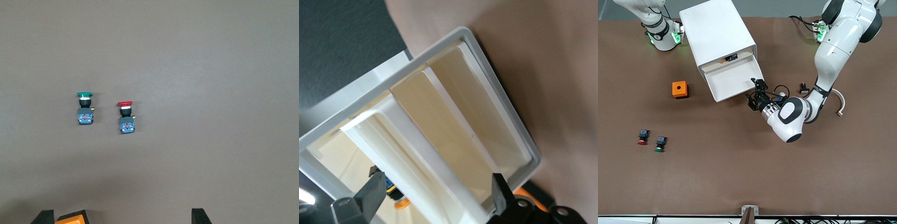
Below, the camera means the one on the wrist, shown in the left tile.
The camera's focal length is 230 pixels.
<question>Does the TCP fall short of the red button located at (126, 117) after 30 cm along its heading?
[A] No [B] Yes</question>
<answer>B</answer>
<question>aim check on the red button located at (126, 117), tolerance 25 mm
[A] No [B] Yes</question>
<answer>A</answer>
